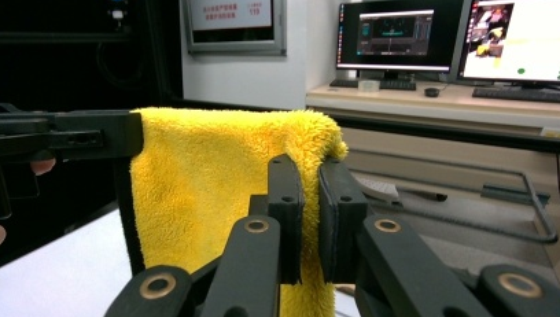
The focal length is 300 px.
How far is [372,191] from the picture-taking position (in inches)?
74.53

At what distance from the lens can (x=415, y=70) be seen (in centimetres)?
161.9

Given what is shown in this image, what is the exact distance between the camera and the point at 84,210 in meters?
1.550

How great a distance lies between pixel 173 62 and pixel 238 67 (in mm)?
336

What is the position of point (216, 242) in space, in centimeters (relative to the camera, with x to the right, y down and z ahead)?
(-3.2, 4.2, 14.7)

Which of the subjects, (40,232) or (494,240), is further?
(494,240)

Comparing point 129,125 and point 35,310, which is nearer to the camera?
point 129,125

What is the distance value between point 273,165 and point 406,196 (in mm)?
2099

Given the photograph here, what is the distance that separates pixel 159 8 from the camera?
1.440 m

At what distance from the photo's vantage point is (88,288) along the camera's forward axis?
0.479m

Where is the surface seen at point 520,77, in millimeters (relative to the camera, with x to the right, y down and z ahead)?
(1090, -367, 1353)

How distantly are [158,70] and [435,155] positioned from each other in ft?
4.607

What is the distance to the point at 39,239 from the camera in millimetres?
1371

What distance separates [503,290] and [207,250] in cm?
12.9

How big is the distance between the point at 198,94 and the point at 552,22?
5.619 ft

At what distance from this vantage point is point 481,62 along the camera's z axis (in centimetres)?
142.3

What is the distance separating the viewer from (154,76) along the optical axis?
152.7 cm

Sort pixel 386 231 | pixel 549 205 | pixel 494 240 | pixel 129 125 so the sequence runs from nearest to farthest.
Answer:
pixel 386 231 < pixel 129 125 < pixel 549 205 < pixel 494 240

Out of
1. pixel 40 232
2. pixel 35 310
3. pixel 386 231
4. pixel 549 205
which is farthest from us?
pixel 40 232

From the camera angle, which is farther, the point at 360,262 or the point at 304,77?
the point at 304,77

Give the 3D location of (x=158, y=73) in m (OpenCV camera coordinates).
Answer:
(-0.626, -0.438, 1.524)

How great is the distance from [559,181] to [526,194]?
0.428 ft

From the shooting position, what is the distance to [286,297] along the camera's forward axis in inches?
3.61
